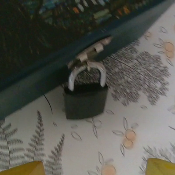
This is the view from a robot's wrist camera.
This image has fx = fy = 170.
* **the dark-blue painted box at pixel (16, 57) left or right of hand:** left
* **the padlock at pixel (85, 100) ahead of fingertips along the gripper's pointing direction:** 1.7 inches
